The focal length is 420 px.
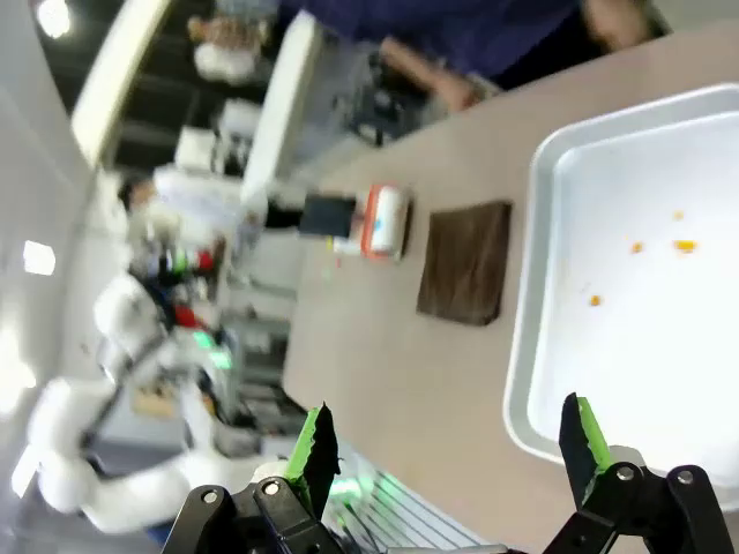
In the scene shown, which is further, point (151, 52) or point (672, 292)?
point (151, 52)

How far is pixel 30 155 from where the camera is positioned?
2544mm

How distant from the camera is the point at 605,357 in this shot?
0.356m

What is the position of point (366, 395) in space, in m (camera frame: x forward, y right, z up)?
(0.718, 0.005, -0.183)

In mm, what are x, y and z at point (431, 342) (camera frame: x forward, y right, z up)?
(594, 97, -75)

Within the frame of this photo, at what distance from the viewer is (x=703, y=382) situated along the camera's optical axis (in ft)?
0.864

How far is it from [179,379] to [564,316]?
9.961 feet

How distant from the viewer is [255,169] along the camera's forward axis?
197.4 cm

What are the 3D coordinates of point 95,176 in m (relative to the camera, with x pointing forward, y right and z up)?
(4.843, -3.691, 1.566)

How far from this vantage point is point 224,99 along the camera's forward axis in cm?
558.6

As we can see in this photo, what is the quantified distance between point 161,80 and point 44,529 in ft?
18.948

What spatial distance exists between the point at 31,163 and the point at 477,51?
366.8 centimetres

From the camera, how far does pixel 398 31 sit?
55.6cm

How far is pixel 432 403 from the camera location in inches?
22.31

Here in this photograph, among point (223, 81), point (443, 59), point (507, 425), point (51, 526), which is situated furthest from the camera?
point (223, 81)

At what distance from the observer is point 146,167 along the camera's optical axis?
5299mm

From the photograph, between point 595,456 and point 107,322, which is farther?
point 107,322

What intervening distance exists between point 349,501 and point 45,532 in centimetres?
393.7

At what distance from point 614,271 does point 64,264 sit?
574.4 cm

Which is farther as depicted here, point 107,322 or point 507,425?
point 107,322

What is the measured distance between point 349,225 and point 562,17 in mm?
468

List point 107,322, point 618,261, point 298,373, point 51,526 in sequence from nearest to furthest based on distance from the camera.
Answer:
point 618,261
point 107,322
point 298,373
point 51,526

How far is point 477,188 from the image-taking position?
56.4 cm
